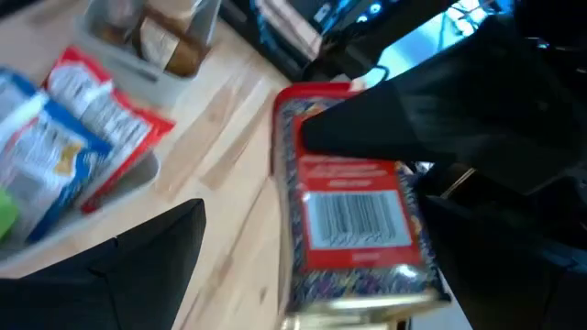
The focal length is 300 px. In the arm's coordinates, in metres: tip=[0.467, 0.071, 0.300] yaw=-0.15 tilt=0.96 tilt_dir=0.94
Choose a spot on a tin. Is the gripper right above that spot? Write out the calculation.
Tin: at (353, 220)
Where the gripper would land: (321, 213)
Gap right in the picture ≈ -0.004 m
Gap up in the picture ≈ -0.008 m
Picture right, in the arm's axes = (cos(yaw), sin(yaw)) = (cos(-0.15), sin(-0.15)) = (0.989, -0.149)
Picture up, in the arm's axes = (-sin(yaw), cos(yaw)) = (0.149, 0.989)
Move = gap right * picture right + gap up * picture up = -0.004 * (0.989, -0.149) + (-0.008) * (0.149, 0.989) = (-0.005, -0.007) m
Target = tip + move = (0.467, 0.071) + (-0.005, -0.007) = (0.462, 0.064) m
Length of the move = sqrt((-0.005)^2 + (-0.007)^2) = 0.009 m
Lined up (within 0.02 m)? 0.009 < 0.02, so yes
